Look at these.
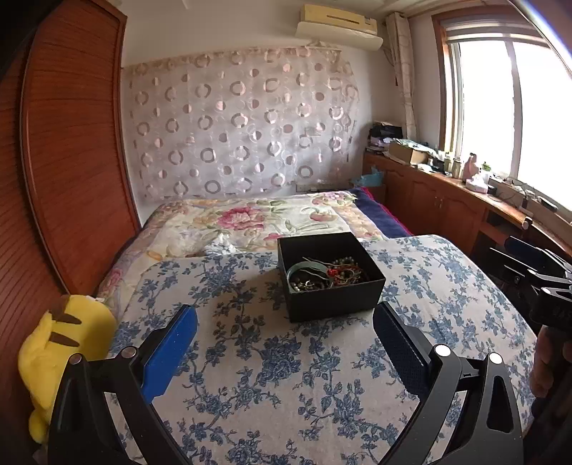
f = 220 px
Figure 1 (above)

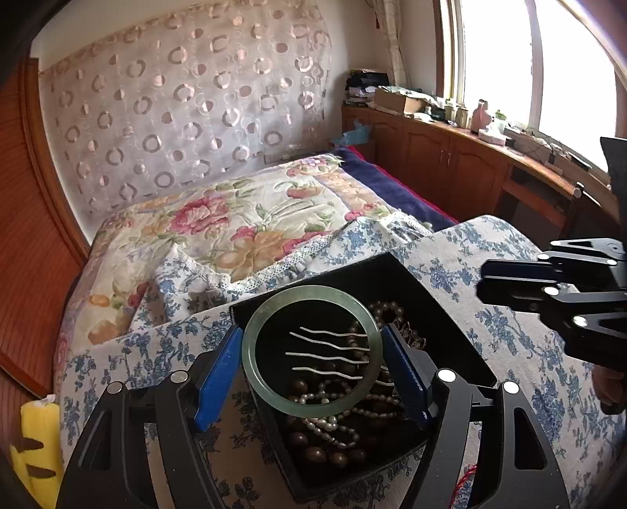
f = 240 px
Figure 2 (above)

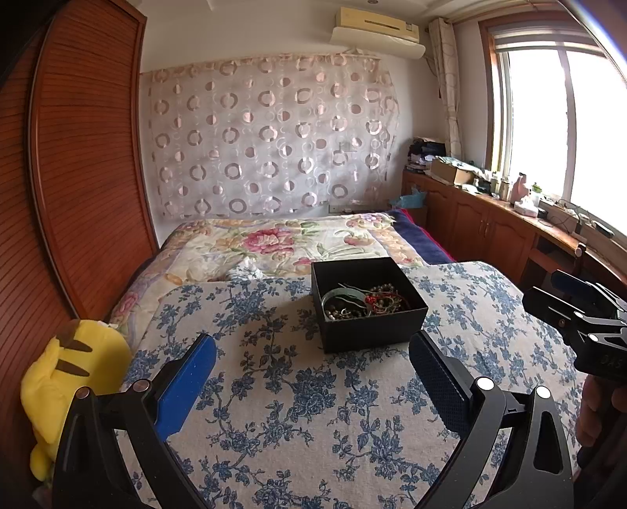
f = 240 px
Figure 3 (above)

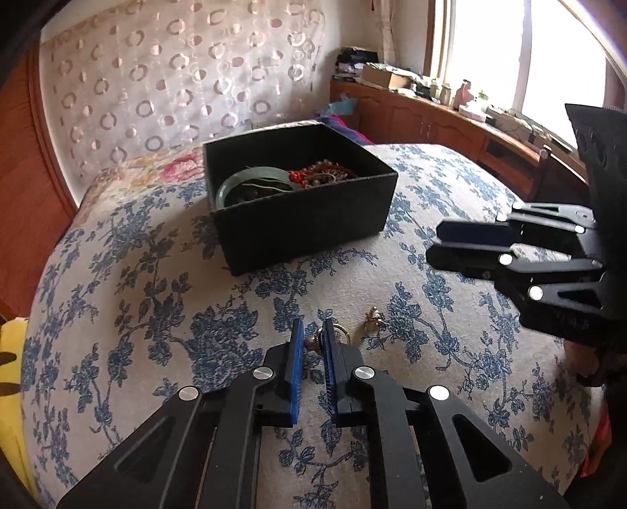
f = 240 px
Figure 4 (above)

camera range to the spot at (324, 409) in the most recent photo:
0.11 metres
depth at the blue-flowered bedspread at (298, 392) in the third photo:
0.23 metres
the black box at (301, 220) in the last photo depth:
0.15 metres
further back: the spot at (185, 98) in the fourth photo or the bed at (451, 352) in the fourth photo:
the spot at (185, 98) in the fourth photo
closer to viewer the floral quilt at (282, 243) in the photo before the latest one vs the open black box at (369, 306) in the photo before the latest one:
the open black box
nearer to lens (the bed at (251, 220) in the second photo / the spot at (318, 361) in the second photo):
the spot at (318, 361) in the second photo
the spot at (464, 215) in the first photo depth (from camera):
1.06 metres
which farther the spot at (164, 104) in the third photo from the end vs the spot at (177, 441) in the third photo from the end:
the spot at (164, 104) in the third photo from the end
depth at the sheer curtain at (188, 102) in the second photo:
1.27 metres
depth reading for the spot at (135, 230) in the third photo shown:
0.95 metres
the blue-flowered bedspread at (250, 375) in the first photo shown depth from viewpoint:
0.21 metres
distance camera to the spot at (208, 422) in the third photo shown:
0.19 metres
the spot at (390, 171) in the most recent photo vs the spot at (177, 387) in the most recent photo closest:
the spot at (177, 387) in the most recent photo
